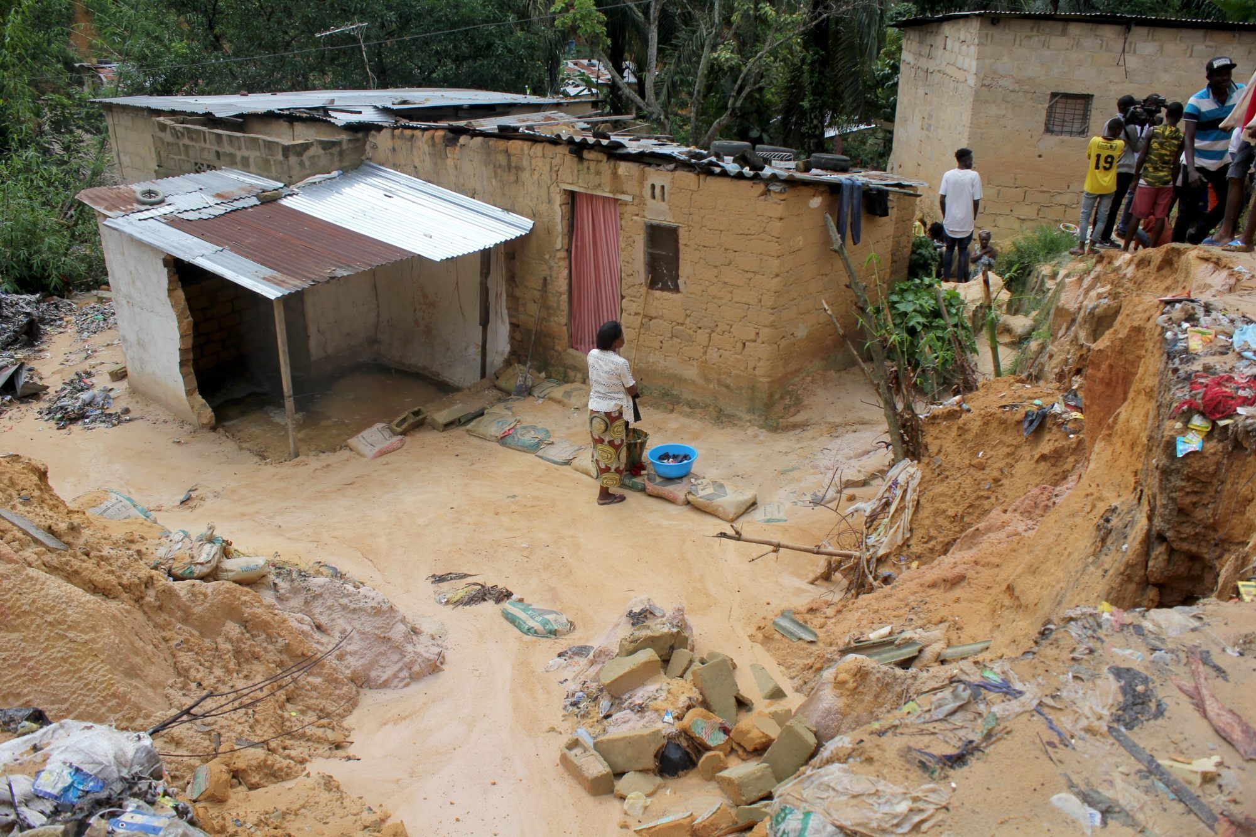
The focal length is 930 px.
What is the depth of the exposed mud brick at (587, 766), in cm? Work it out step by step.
Edge pixels: (565, 742), (612, 792)
Actual size ≈ 32.5 cm
Size in pixels = √((612 − 565)² + (792 − 742)²) = 69 px
Depth = focal length × actual size / size in pixels = 930 × 32.5 / 69 = 438.0 cm
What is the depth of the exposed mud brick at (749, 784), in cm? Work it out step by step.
Edge pixels: (723, 792), (773, 772)
Actual size ≈ 23.1 cm
Size in pixels = √((773 − 723)² + (792 − 772)²) = 54 px
Depth = focal length × actual size / size in pixels = 930 × 23.1 / 54 = 397.8 cm
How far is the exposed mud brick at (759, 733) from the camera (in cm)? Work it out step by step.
Edge pixels: (768, 714), (739, 746)
Actual size ≈ 20.1 cm
Size in pixels = √((768 − 739)² + (746 − 714)²) = 43 px
Depth = focal length × actual size / size in pixels = 930 × 20.1 / 43 = 434.7 cm
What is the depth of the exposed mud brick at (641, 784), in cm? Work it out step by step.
Edge pixels: (614, 786), (662, 781)
Actual size ≈ 22.5 cm
Size in pixels = √((662 − 614)² + (786 − 781)²) = 48 px
Depth = focal length × actual size / size in pixels = 930 × 22.5 / 48 = 435.9 cm
